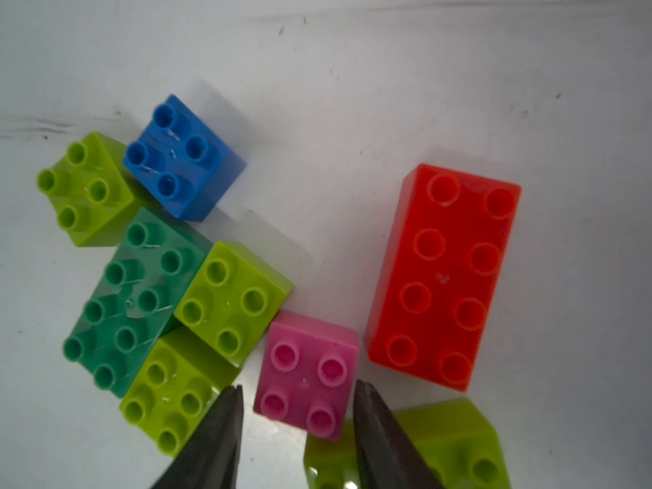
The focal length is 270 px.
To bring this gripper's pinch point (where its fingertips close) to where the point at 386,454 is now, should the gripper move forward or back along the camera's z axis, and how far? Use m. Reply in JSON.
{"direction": "back", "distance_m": 0.026}

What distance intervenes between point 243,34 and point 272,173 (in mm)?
58

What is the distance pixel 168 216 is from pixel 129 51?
3.06 inches

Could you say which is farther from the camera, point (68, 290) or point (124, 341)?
point (68, 290)

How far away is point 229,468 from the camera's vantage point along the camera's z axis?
80 mm

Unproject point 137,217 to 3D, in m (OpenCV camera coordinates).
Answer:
(-0.073, -0.010, 0.099)

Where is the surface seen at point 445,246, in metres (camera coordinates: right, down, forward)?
(0.037, 0.001, 0.092)

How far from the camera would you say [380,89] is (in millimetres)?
114

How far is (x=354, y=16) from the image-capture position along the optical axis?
11.4cm

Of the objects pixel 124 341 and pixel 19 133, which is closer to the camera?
pixel 124 341

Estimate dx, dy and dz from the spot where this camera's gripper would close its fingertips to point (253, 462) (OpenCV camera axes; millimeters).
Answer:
(-21, 37, 20)

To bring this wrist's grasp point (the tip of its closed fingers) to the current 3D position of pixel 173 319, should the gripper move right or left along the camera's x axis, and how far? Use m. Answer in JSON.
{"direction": "left", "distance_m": 0.050}

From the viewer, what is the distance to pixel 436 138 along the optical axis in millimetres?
113

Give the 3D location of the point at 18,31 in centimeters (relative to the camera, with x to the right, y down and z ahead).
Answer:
(-15.2, -9.8, 11.9)

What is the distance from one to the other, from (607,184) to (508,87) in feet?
0.16

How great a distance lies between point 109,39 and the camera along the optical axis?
0.385ft

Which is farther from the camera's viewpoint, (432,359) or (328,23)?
(328,23)

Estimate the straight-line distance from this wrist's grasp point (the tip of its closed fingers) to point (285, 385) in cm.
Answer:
0.7

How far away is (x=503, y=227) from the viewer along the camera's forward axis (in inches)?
3.64

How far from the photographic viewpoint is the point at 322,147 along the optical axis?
0.11m

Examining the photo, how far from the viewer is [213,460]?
6.5cm

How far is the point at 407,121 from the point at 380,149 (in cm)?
1.5

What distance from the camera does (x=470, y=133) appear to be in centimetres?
11.3

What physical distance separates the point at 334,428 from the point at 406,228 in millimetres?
65

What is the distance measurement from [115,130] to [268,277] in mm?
99
